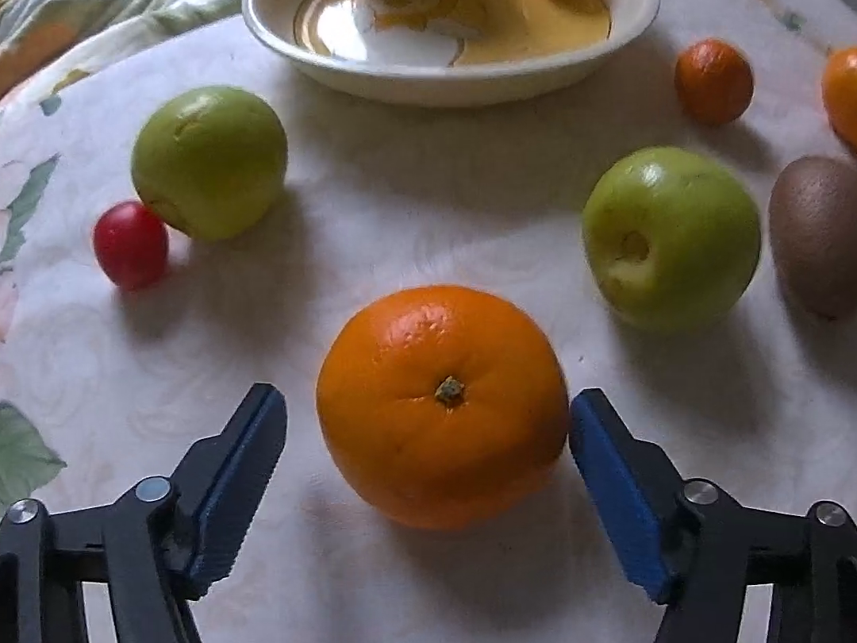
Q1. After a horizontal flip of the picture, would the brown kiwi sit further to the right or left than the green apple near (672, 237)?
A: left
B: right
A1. A

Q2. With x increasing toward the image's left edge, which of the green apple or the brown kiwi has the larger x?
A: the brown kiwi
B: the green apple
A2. B

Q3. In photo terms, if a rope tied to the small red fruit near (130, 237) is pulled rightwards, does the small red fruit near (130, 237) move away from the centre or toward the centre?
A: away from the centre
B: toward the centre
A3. B

